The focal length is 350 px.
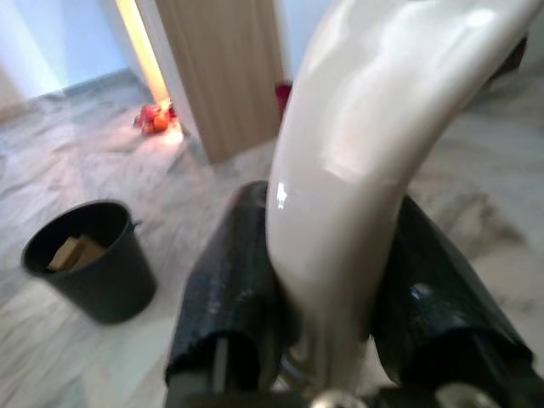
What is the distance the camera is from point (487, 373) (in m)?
0.080

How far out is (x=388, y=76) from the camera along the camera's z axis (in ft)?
0.267

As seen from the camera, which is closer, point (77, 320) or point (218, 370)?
point (218, 370)

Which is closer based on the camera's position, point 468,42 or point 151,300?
point 468,42

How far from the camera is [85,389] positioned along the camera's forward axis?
85.6 cm

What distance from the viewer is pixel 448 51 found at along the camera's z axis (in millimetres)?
74

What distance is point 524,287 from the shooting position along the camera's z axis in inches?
33.74

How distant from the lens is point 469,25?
71 mm

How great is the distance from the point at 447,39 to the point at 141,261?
1.005 metres

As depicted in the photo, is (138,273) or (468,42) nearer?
(468,42)

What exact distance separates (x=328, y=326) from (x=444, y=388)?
0.144ft

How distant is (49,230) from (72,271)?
0.717ft

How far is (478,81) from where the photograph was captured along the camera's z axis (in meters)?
0.077

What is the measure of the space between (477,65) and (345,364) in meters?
0.070

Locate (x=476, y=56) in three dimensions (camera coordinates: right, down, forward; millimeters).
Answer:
(43, -30, 73)

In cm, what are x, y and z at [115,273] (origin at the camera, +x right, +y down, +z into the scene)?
(-40.8, 19.5, 87.6)

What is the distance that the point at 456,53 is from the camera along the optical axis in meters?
0.073

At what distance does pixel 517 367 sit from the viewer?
0.262ft

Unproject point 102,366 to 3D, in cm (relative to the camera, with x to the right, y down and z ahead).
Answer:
(-44.9, 44.5, 89.2)

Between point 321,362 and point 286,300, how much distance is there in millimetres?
17

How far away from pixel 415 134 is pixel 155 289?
1.081 m
